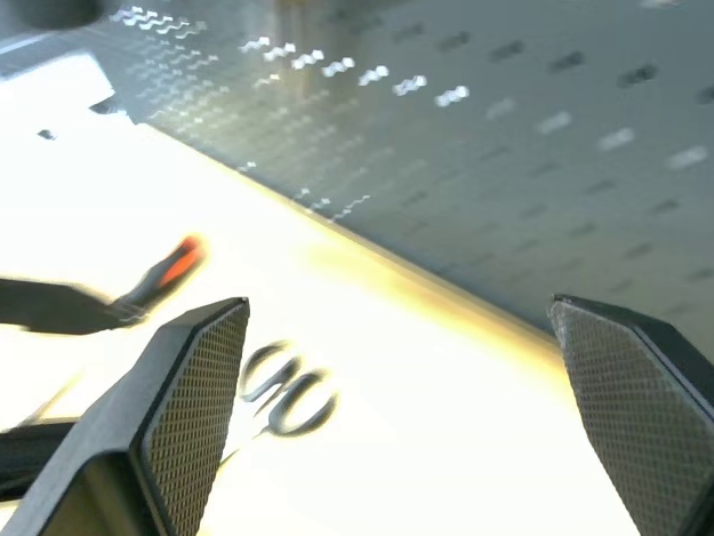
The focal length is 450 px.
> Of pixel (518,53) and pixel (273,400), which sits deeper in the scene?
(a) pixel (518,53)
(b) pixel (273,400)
b
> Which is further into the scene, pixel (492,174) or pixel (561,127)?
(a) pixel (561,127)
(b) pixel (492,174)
b
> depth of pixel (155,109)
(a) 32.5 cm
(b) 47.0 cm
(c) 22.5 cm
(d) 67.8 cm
b
